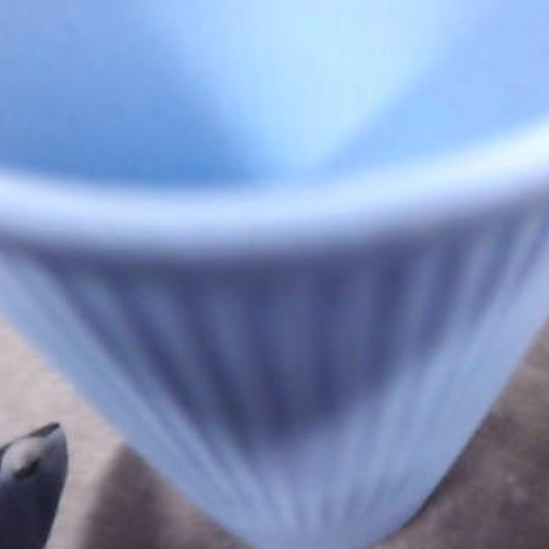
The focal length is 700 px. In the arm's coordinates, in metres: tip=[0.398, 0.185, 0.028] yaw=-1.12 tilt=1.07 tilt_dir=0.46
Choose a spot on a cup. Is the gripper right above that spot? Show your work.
Cup: pixel (415, 105)
Where the gripper would land: (314, 470)
Error right in the picture ≈ 0.014 m
Error up in the picture ≈ 0.024 m
Picture right, in the arm's axes = (cos(yaw), sin(yaw)) = (cos(-1.12), sin(-1.12)) = (0.436, -0.900)
Picture up, in the arm's axes = (-sin(yaw), cos(yaw)) = (0.900, 0.436)
Move = error right × picture right + error up × picture up = 0.014 × (0.436, -0.900) + 0.024 × (0.900, 0.436) = (0.028, -0.002) m
New position = tip + move = (0.398, 0.185) + (0.028, -0.002) = (0.426, 0.183) m
Distance to move = √(0.028² + (-0.002)²) = 0.028 m
Lined up (within 0.02 m)? 0.028 ≥ 0.02, so no
